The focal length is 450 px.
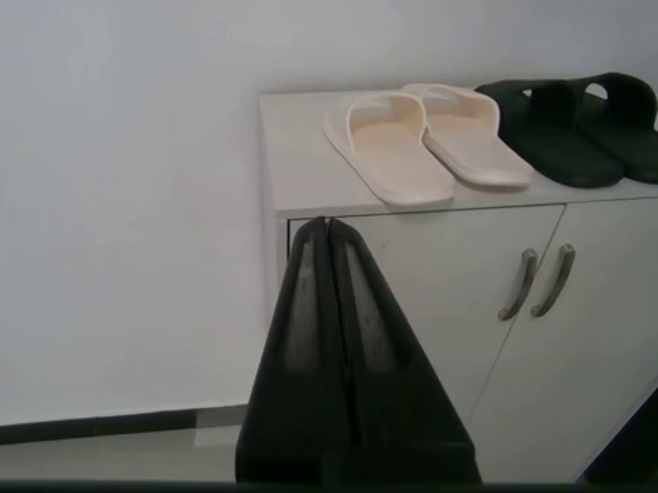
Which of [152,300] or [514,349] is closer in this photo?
[514,349]

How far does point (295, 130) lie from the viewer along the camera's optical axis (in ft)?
1.283

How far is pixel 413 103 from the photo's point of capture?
35.8cm

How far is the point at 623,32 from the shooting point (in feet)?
1.774

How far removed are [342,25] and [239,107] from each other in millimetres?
136

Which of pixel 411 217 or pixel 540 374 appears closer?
pixel 411 217

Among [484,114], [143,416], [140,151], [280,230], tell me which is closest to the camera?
[280,230]

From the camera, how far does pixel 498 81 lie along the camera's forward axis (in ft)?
1.764

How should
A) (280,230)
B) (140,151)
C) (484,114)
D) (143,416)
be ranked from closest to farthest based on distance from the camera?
(280,230)
(484,114)
(140,151)
(143,416)

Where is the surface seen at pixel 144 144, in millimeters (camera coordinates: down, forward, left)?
(-114, 486, 206)

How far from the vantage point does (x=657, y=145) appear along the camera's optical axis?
0.377m

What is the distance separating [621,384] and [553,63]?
0.369 meters

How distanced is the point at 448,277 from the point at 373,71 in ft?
0.856

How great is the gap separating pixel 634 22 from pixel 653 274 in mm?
314

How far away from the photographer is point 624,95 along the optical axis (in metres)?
0.416

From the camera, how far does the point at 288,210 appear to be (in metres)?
0.289

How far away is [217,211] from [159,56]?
0.187 meters

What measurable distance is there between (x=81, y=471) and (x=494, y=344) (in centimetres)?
69.8

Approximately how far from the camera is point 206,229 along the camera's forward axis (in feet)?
1.841

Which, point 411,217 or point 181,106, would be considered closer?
point 411,217

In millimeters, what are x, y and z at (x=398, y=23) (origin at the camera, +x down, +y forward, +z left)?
(-233, 476, -71)

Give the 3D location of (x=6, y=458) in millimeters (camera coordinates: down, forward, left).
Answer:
(364, 715, 553)

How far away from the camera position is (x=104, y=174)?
19.49 inches
